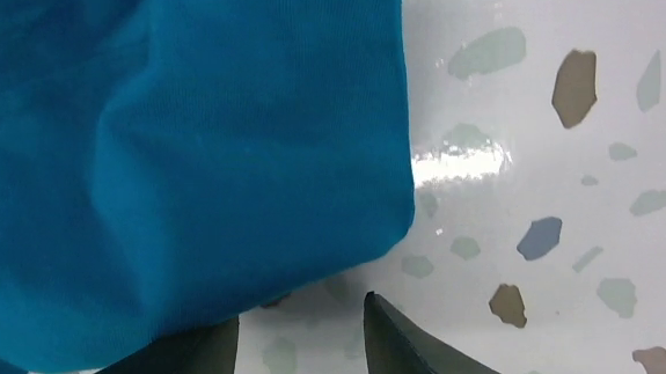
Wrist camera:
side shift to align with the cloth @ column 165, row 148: left 0.034 metres
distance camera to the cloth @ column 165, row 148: 0.115 metres
